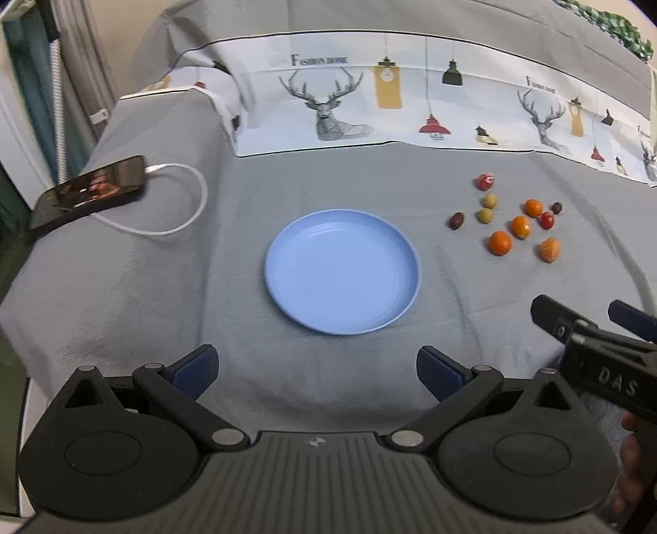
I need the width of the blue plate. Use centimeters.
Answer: Close to 20.3 cm.
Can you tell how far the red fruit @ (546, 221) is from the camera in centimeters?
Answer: It's 45.3 cm away.
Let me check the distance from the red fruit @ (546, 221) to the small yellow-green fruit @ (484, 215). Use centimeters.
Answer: About 14.4 cm, straight-line.
